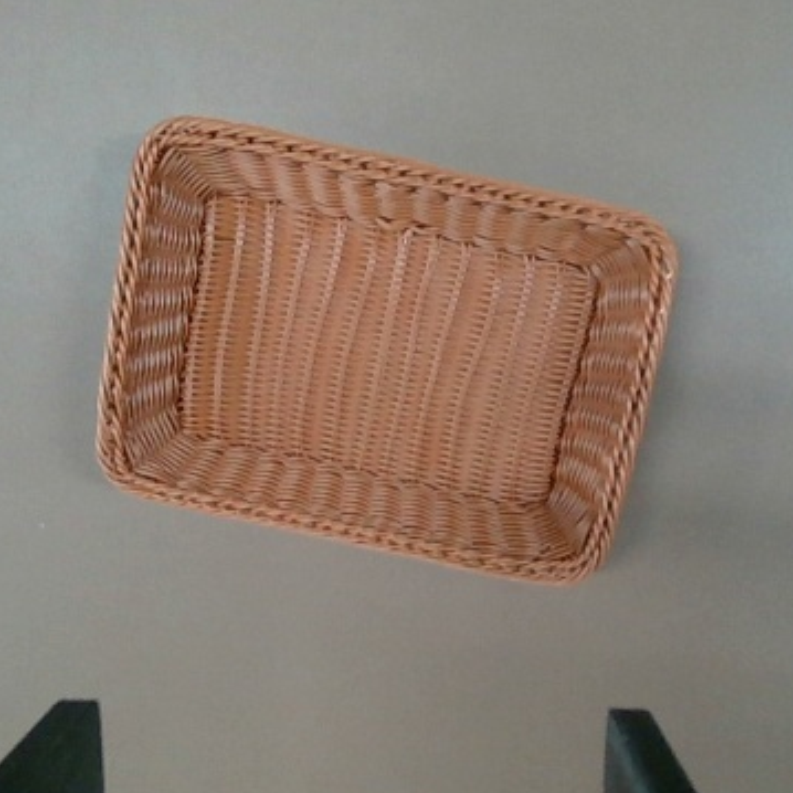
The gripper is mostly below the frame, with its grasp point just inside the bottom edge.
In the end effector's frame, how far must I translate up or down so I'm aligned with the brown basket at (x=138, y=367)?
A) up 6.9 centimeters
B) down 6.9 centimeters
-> A)
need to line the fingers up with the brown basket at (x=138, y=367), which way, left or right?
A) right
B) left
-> B)
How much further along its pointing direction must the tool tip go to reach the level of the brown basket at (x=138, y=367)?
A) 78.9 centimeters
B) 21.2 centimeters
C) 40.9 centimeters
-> C)
